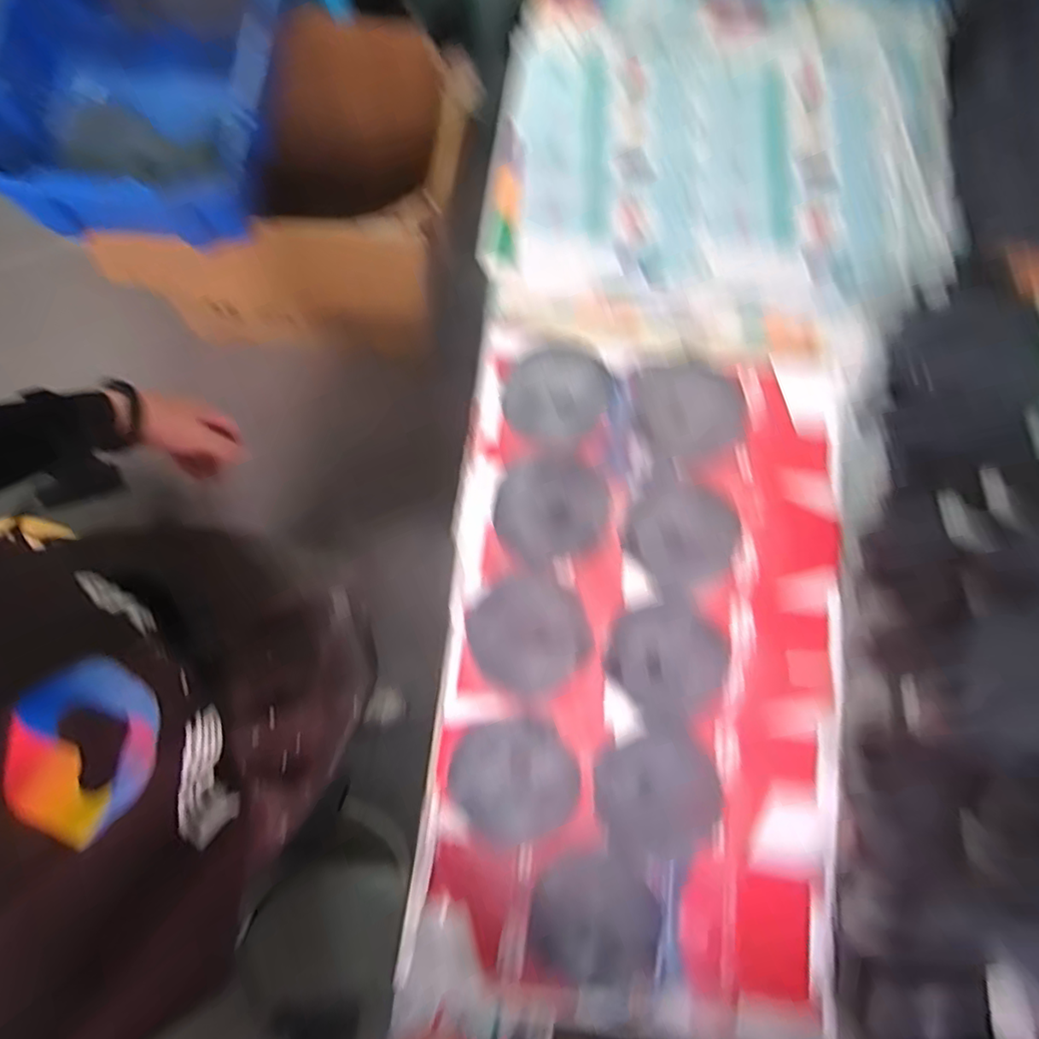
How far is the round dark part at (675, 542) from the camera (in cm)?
77.4
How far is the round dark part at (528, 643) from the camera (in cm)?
75.4
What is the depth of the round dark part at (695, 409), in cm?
82.4
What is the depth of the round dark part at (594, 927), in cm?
68.8
